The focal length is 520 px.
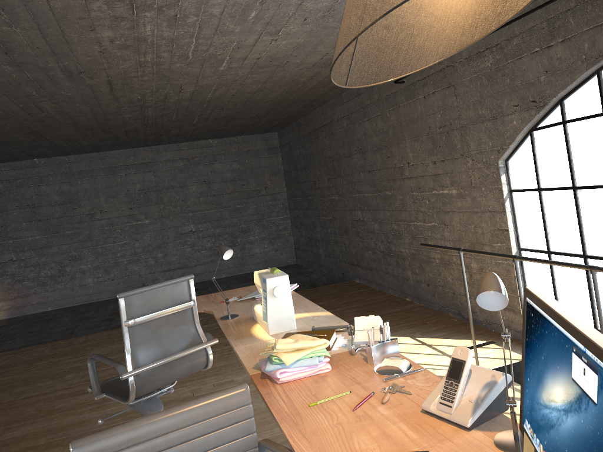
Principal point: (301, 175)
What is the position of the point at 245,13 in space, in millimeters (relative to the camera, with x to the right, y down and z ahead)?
(-349, -1003, 3223)

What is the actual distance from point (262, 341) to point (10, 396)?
3252 mm

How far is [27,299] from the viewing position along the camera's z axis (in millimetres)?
8787

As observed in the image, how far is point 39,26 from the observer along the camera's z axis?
294 cm

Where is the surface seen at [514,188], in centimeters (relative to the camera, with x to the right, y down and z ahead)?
(1085, 64, 2641)

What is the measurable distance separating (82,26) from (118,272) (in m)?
6.97

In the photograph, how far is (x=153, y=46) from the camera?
3.61 m

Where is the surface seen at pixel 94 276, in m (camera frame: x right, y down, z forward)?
(-3.62, 1.77, 9.09)

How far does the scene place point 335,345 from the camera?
7.02ft

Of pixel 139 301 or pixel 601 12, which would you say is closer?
pixel 139 301

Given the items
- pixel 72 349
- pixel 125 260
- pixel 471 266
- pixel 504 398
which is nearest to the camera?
pixel 504 398

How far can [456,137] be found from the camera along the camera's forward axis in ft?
14.5

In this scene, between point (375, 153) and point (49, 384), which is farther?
point (375, 153)

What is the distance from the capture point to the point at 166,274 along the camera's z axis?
9.43 meters

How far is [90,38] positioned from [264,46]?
4.21 ft

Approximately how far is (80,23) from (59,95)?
6.07 ft

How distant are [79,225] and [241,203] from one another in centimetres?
287

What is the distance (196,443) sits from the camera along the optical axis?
1421 mm

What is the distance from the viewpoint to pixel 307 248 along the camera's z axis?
30.3ft

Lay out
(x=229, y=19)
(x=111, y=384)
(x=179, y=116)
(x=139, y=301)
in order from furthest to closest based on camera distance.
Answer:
1. (x=179, y=116)
2. (x=229, y=19)
3. (x=111, y=384)
4. (x=139, y=301)

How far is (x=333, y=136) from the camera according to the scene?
7.25 m

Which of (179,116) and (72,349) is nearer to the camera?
(72,349)

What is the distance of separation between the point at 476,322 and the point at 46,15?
13.0ft
